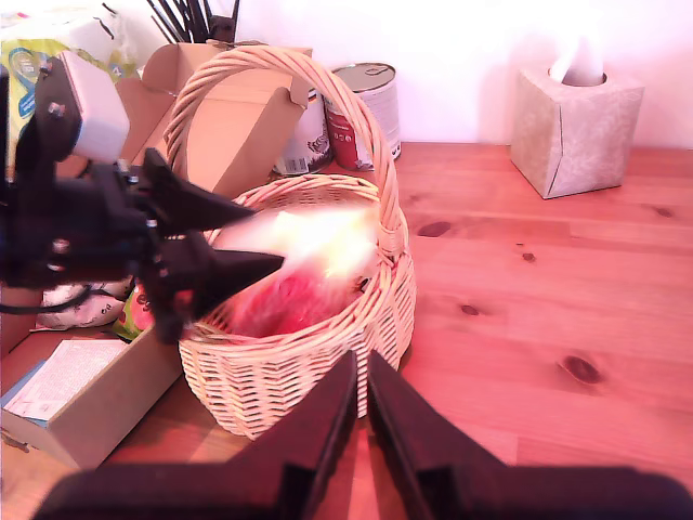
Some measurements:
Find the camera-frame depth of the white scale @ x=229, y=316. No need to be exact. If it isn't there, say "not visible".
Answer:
not visible
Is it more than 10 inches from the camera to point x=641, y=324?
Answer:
yes
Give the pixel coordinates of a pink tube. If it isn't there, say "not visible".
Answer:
not visible
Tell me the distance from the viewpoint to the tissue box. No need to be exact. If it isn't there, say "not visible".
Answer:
21 inches
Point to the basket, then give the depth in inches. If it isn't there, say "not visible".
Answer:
x=292, y=379, 13 inches
